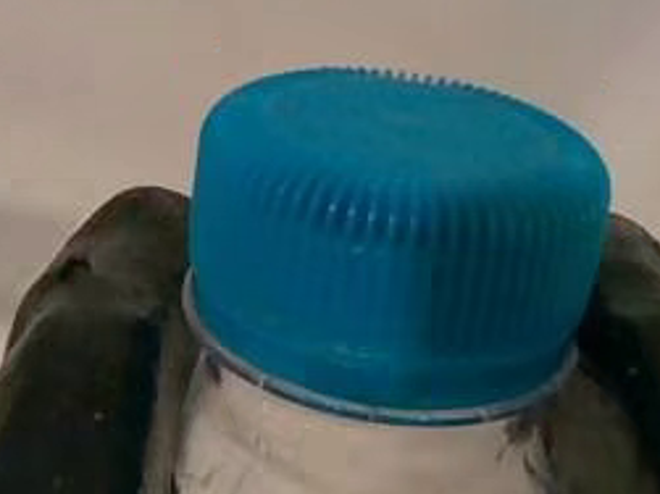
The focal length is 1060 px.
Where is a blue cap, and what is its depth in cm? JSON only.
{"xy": [400, 227], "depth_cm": 6.4}
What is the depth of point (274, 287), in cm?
6.8
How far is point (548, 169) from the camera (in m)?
0.068
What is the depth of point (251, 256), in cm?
6.8
